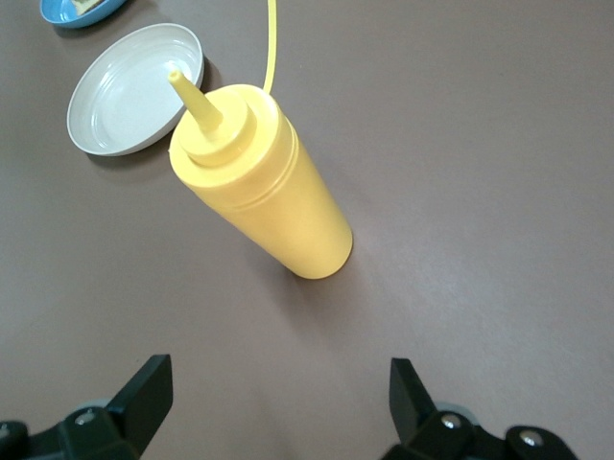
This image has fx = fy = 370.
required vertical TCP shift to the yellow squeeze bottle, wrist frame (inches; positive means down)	-3.7
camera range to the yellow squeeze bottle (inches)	6.7
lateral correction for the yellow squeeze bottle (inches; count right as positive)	-0.8
